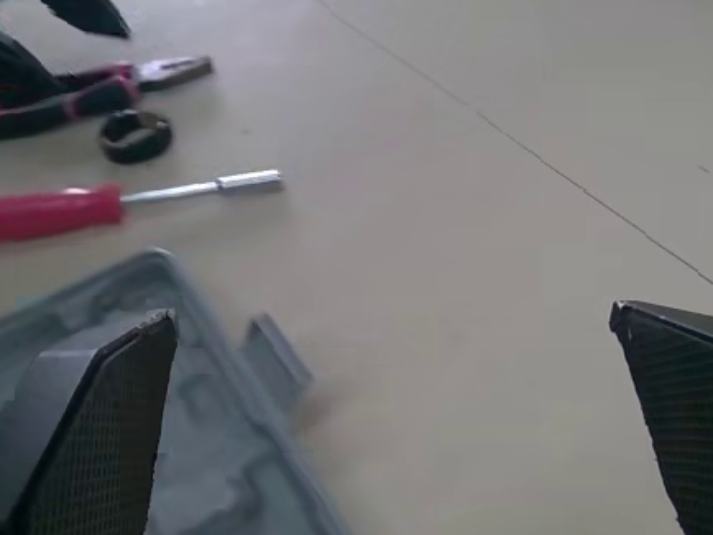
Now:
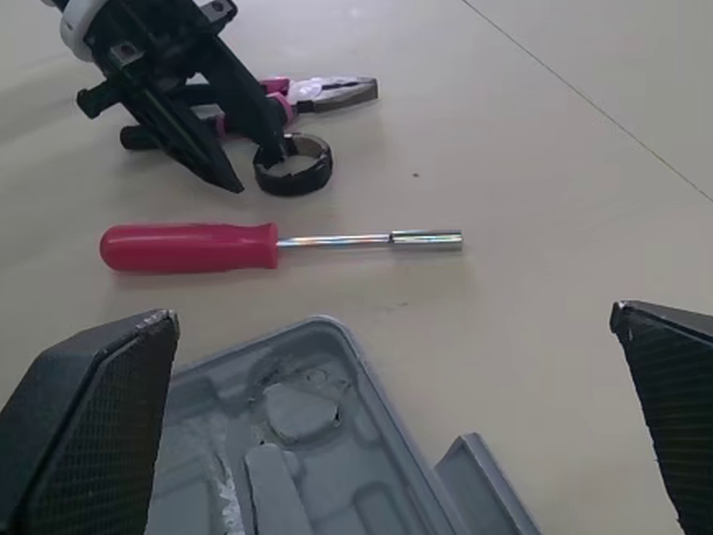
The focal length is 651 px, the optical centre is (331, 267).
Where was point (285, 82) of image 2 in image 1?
[128, 67]
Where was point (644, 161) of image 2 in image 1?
[439, 100]
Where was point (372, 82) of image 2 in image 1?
[205, 59]
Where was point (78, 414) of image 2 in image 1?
on the gripper
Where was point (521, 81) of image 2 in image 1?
[340, 46]
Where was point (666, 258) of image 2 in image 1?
[450, 174]
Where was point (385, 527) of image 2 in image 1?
[204, 406]
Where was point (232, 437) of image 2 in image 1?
hidden
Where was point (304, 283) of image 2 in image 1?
[145, 231]
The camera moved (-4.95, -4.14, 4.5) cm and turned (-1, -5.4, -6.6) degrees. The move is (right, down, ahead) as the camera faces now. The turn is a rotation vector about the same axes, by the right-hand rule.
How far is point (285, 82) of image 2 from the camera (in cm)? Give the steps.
Match in image 1: (128, 67)
Lens distortion: small
Without the rotation = (128, 67) rotated by (1, 5.4, 6.6) degrees = (217, 41)
Shift in x = 217 - 285 = -68 px
Pixels from centre = 217 - 331 = -114 px
Depth = (focal length * move right - pixels from centre * move ahead) / shift = (651 * (-4.95) - (-114) * 4.5) / (-68) = (-3222.45 - (-513)) / (-68) = -2709.45 / (-68) = 39.8 cm
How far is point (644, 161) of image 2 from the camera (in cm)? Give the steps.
Match in image 1: (439, 100)
Lens distortion: small
Without the rotation = (439, 100) rotated by (1, 5.4, 6.6) degrees = (524, 102)
Shift in x = 524 - 644 = -120 px
Pixels from centre = 524 - 331 = 193 px
Depth = (focal length * move right - pixels from centre * move ahead) / shift = (651 * (-4.95) - 193 * 4.5) / (-120) = (-3222.45 - 868.5) / (-120) = -4090.95 / (-120) = 34.1 cm
